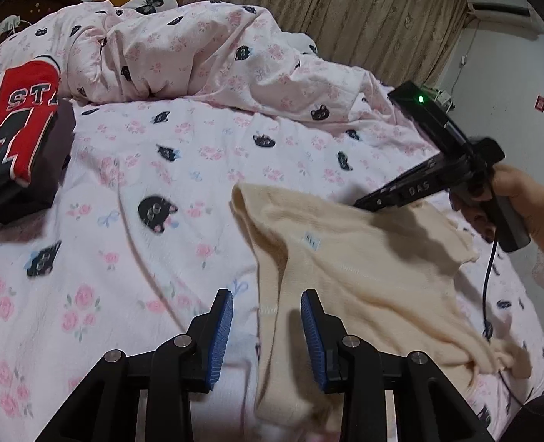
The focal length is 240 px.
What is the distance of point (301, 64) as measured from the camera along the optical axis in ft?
1.21

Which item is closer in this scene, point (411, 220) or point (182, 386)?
point (182, 386)

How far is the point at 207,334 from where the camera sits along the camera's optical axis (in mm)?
81

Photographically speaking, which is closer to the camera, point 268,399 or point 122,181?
point 268,399

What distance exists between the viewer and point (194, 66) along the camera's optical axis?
12.90 inches

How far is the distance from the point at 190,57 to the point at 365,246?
0.37m

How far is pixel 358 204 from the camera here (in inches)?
9.99

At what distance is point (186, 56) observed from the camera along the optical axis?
29.3cm

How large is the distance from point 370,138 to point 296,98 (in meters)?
0.16

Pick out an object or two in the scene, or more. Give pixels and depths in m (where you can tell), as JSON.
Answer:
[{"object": "dark garment", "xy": [5, 146]}, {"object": "small white label", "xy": [311, 241], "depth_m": 0.182}, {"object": "pink sheet", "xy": [140, 246], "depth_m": 0.125}, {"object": "cable", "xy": [486, 286]}]

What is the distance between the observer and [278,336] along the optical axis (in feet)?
0.38

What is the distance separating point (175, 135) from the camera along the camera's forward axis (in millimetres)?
279

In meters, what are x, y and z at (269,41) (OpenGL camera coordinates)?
(-0.001, 0.294, -0.304)

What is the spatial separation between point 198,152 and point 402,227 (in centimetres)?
24.8

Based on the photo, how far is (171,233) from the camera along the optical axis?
0.14 m

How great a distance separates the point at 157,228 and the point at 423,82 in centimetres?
226.7

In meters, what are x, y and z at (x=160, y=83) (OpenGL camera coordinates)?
(-0.184, 0.237, -0.319)

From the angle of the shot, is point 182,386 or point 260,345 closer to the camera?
point 182,386
